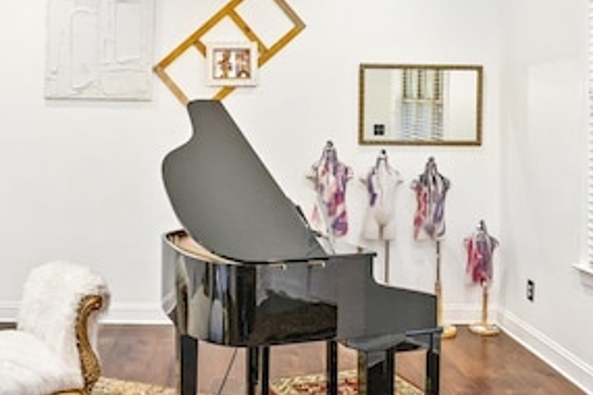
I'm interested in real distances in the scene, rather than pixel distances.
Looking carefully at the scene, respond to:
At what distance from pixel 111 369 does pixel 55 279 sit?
112 cm

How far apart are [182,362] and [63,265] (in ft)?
2.42

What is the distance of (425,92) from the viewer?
4714mm

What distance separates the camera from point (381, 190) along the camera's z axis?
458 centimetres

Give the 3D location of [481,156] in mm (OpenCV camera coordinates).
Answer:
(1251, -289, 4782)

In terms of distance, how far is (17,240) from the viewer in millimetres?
4545

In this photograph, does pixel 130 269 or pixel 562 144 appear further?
pixel 130 269

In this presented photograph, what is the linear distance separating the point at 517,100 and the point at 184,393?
2.95m

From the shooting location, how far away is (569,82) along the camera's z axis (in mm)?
3812

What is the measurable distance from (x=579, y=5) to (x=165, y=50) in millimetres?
2523

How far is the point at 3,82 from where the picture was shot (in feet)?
14.5

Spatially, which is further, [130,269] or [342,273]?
[130,269]

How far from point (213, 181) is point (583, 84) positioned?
2165mm

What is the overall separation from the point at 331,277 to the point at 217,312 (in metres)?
0.42

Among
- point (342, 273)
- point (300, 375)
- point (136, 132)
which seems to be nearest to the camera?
point (342, 273)

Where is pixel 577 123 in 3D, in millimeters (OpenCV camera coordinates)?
(1479, -402, 3743)

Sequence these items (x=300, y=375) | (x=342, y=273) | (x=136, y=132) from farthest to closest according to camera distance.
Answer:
(x=136, y=132)
(x=300, y=375)
(x=342, y=273)

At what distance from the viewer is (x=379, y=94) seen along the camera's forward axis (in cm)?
467

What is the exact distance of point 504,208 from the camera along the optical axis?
15.6 ft

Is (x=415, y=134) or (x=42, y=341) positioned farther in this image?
(x=415, y=134)

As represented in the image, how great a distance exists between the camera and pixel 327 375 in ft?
11.8

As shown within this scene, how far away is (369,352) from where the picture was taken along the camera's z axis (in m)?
2.51

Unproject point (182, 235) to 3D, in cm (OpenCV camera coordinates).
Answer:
(-51, 17, 300)
